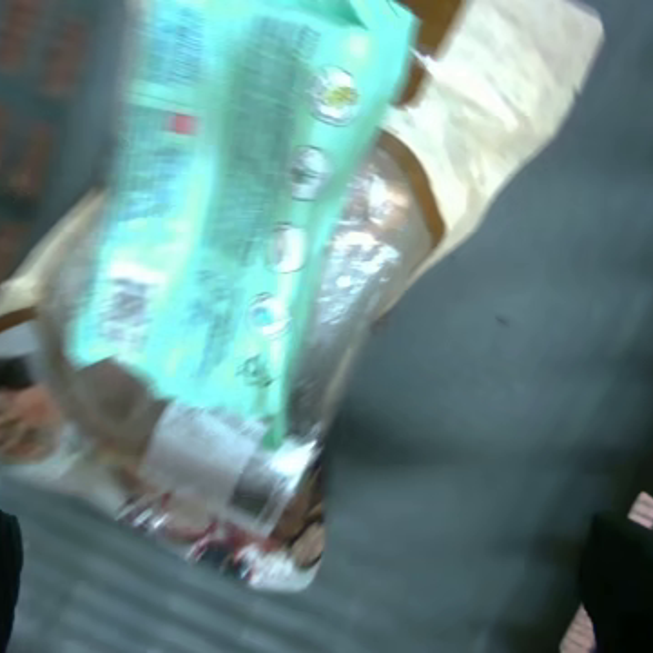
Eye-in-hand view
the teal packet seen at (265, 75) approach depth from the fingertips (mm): 86
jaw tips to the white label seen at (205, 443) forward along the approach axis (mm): 84
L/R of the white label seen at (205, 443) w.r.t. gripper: left
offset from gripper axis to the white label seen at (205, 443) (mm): 28 to the left; 45 down
